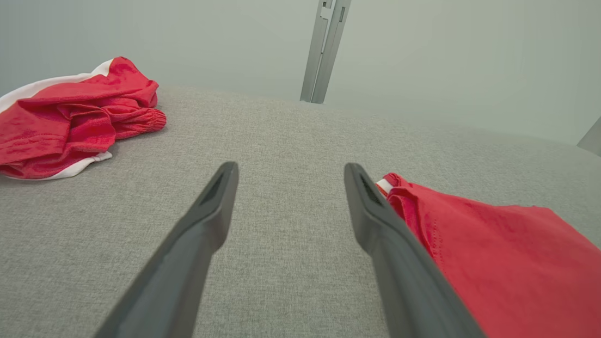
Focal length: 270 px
- pixel 198,216 depth value: 75 millimetres.
- pixel 85,110 depth beyond pixel 293,254: 34 millimetres.
- pixel 322,75 depth (from camera): 740 millimetres.
